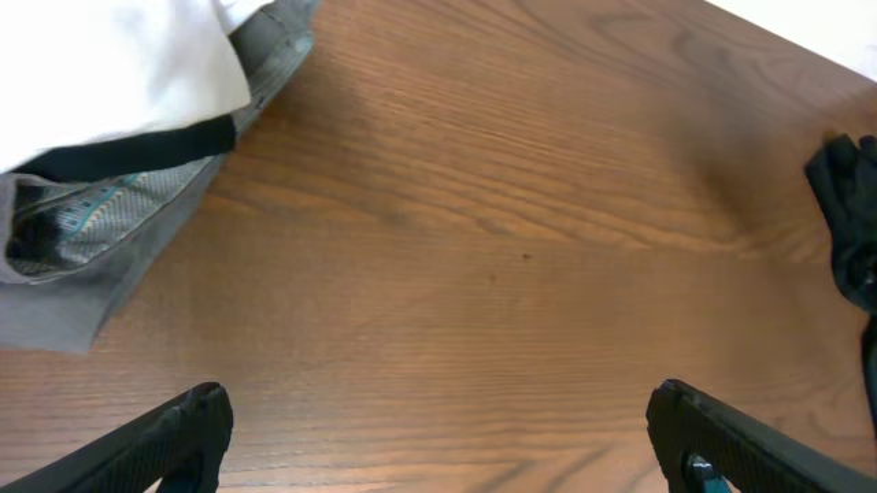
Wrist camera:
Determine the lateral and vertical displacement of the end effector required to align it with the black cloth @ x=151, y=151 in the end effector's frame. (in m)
Left 0.129 meters, up 0.024 meters

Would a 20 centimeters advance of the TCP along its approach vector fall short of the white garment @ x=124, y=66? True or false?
False

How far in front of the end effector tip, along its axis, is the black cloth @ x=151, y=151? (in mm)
125 millimeters

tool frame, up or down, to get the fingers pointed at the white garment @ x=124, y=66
Up

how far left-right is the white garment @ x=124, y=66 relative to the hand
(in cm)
Left 11.5 centimeters

